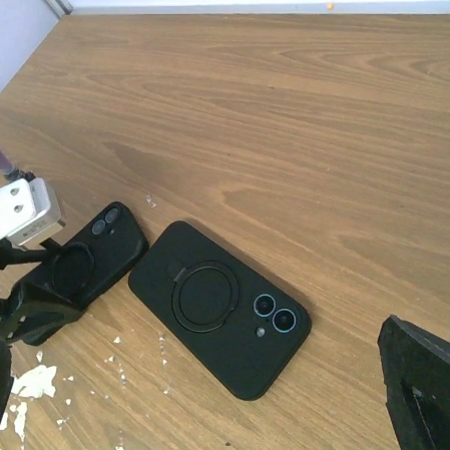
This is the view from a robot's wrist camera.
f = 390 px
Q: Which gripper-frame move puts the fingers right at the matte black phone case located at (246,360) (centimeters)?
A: right by 3.5; down by 13.5; forward by 12.1
